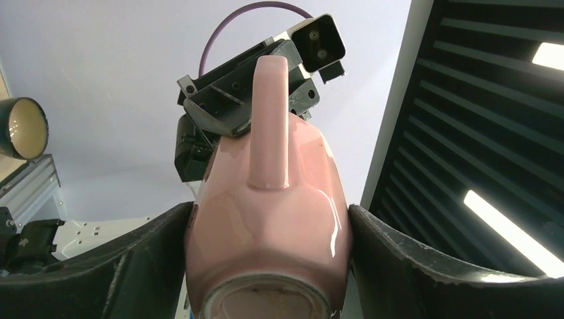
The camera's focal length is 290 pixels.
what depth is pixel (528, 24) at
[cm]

about 156 centimetres

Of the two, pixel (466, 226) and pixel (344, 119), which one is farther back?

pixel (466, 226)

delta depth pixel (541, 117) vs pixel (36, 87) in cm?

about 82 centimetres

